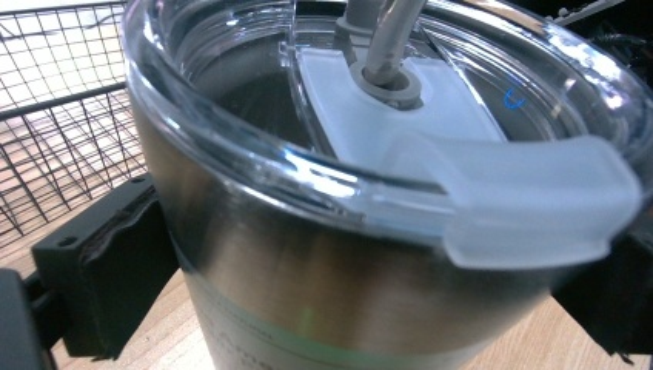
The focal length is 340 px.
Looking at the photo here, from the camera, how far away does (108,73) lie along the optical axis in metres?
0.340

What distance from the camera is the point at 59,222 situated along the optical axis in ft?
0.693

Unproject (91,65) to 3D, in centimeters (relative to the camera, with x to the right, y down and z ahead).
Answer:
(-24.5, -12.5, 34.6)

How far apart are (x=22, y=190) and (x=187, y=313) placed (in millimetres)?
153

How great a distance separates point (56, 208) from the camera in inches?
8.59

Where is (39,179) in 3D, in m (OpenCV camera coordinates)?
(-0.202, -0.004, 0.233)

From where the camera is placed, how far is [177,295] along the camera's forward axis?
0.615 feet

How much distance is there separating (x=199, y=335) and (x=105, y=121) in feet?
0.705

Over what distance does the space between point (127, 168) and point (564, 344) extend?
31.2cm

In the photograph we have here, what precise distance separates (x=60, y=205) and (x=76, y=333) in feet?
0.671

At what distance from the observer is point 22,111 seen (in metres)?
0.157

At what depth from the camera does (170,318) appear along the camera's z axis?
178 mm

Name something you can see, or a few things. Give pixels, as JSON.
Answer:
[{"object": "grey stem", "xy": [381, 47]}]

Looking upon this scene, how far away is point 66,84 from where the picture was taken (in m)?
0.320

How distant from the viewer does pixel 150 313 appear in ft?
0.586
